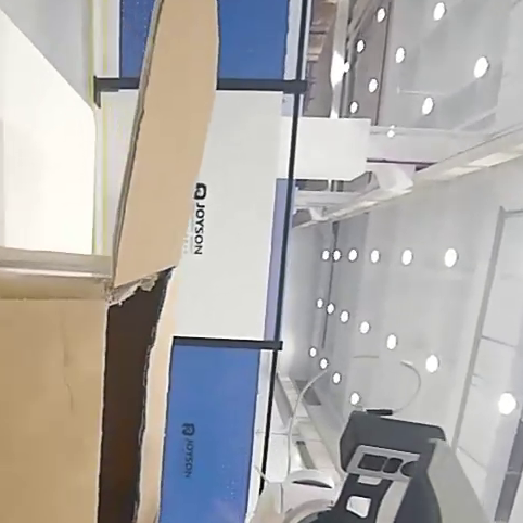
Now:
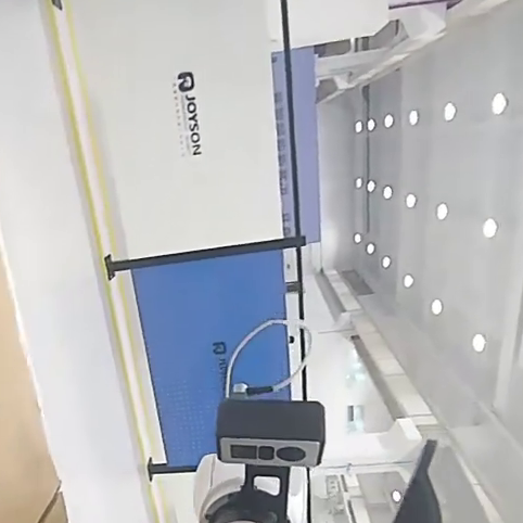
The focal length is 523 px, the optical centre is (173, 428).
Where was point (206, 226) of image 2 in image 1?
[195, 316]
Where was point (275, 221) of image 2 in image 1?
[257, 324]
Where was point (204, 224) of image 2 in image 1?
[193, 313]
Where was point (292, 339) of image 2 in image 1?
[260, 430]
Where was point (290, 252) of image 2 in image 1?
[266, 353]
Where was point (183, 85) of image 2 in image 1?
[197, 194]
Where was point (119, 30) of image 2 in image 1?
hidden
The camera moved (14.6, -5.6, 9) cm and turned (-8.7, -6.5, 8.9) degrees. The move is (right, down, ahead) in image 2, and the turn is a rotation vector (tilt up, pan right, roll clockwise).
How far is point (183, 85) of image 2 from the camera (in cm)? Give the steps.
In image 1: (197, 194)
Lens distortion: too large to triangulate
Depth by eye ≈ 250.9 cm
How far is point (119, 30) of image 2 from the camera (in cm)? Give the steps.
In image 1: hidden, so can't triangulate
Depth by eye ≈ 245.8 cm
